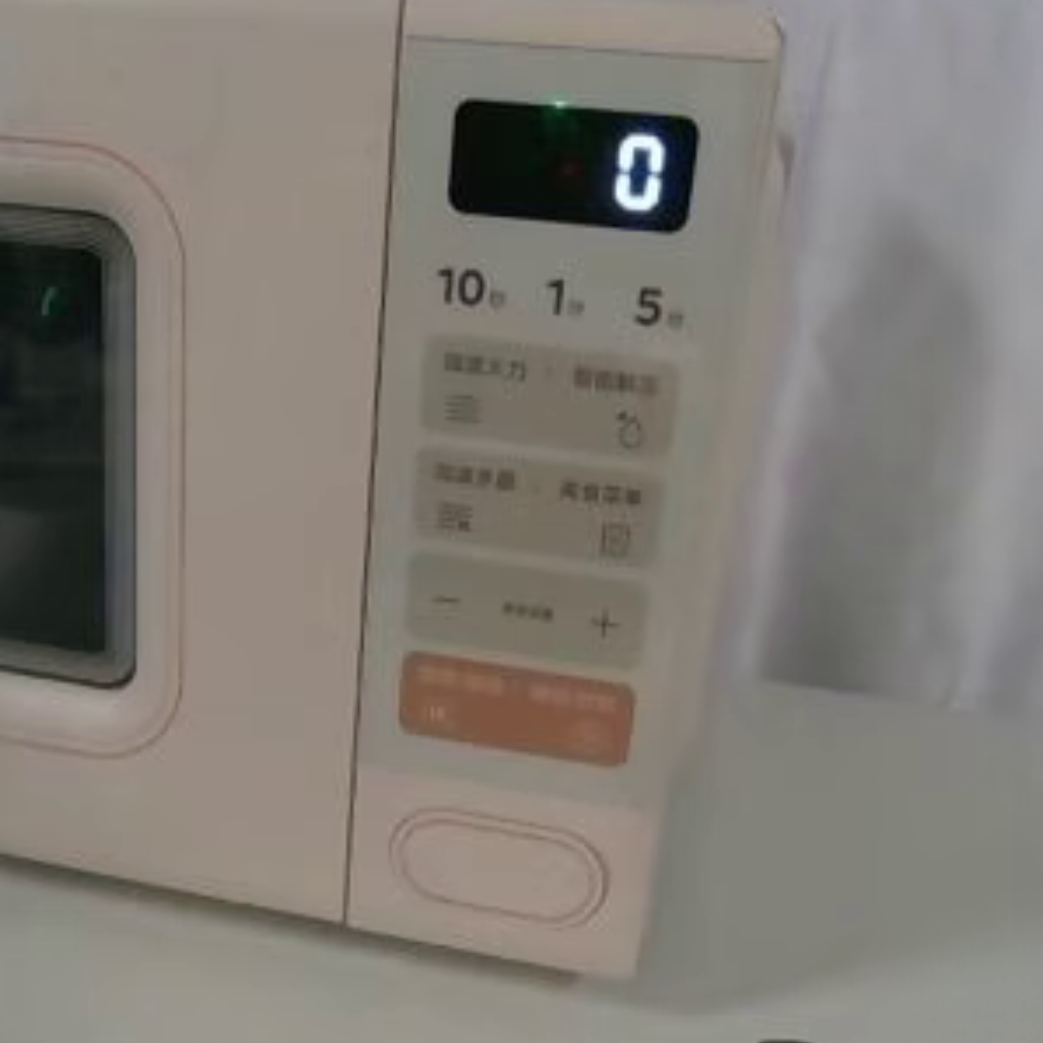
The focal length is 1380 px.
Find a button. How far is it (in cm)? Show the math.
Position in the image: (491, 866)
Endpoints: (394, 846), (604, 885)
Apparent size = √((604 − 394)² + (885 − 846)²) = 214 px
Physical size ≈ 5.5 cm
Depth = focal length × physical size ÷ apparent size = 1380 × 5.5 ÷ 214 = 35.5 cm
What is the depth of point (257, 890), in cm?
37.9
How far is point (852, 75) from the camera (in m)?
0.578
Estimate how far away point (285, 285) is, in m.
0.315
